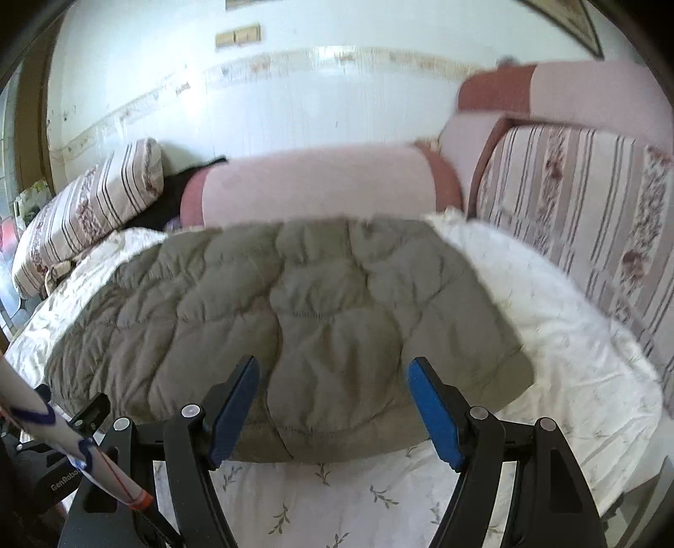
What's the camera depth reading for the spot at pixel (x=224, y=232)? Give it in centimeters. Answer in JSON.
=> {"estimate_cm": 32.8}
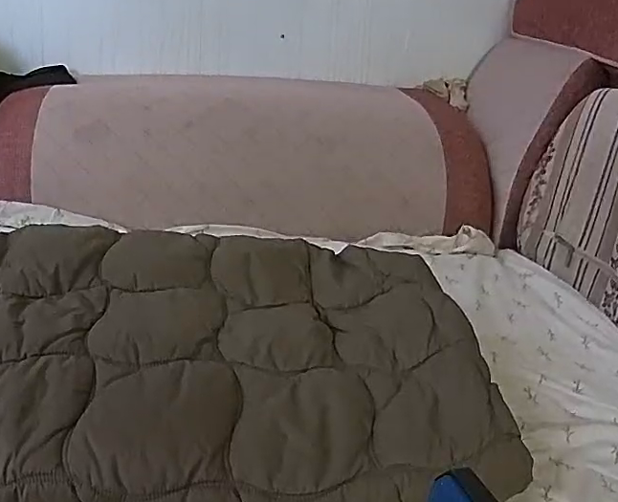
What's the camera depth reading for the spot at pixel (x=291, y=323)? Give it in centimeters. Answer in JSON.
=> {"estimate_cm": 46.3}
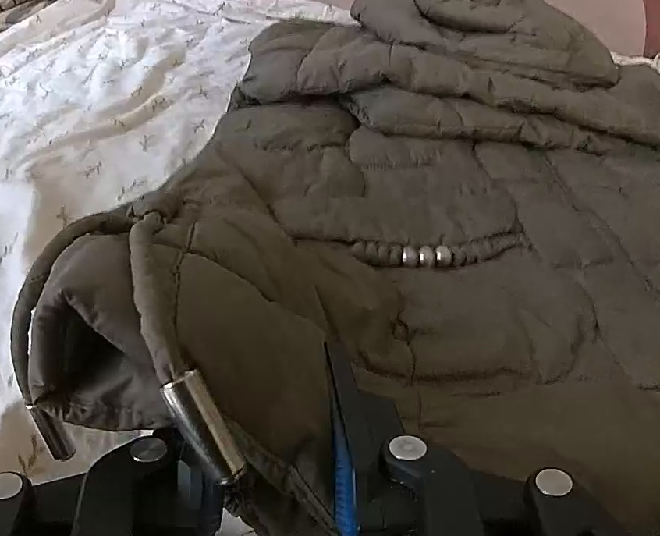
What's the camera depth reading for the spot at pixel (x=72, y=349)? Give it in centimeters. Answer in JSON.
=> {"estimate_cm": 9.7}
